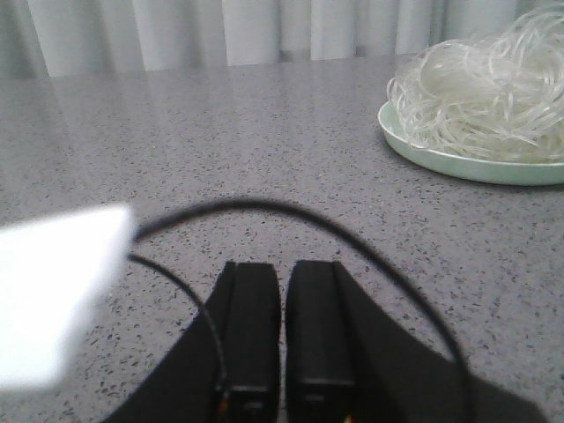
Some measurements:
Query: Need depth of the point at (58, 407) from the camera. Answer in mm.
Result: 165 millimeters
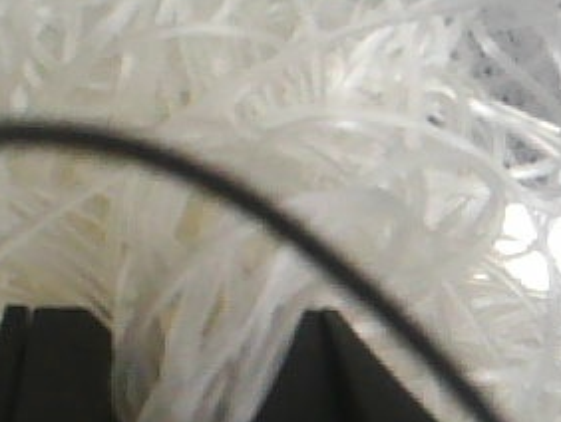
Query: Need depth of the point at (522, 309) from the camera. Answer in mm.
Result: 151 millimeters
